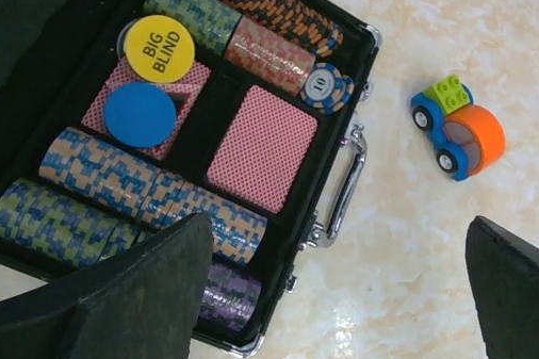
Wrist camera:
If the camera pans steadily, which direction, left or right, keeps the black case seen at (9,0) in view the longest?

Left

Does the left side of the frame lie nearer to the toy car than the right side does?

No

